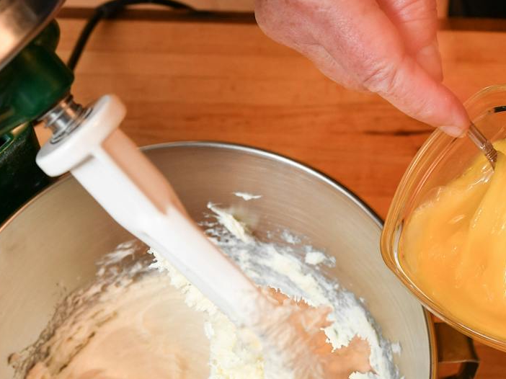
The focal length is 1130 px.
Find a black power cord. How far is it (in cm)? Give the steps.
Pixel: (116, 11)
Edge pixels: (68, 57), (179, 0)
Apparent size = sqrt((179 - 68)**2 + (57 - 0)**2) = 125 px
Physical size ~ 7.1 cm
Distance from the camera = focal length * physical size / apparent size = 1130 * 7.1 / 125 = 64.2 cm
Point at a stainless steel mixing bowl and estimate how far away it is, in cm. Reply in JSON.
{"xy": [70, 262], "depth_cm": 54.0}
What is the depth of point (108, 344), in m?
0.571
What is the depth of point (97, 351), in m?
0.567
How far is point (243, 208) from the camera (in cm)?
55.0
